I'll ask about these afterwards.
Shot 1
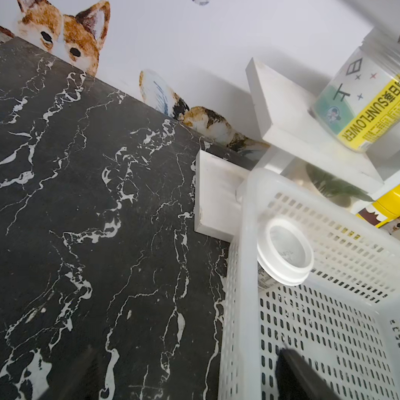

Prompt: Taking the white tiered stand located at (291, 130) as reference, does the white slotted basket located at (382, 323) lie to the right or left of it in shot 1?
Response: right

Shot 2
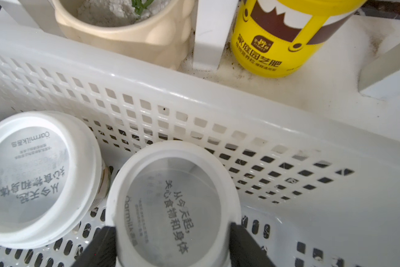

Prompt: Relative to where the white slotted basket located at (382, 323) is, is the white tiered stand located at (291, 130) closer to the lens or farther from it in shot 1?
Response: closer

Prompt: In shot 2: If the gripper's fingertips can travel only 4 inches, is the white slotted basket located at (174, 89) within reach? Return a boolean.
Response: True

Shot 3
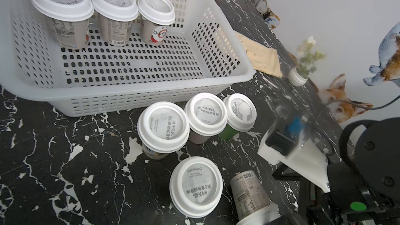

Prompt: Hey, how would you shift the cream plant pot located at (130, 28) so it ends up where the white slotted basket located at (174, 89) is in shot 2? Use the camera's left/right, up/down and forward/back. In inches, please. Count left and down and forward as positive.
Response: [-1.0, +1.4, -0.8]

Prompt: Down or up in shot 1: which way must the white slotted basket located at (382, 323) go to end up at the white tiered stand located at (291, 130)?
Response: up

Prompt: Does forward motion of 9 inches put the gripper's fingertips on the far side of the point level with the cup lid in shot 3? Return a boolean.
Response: False

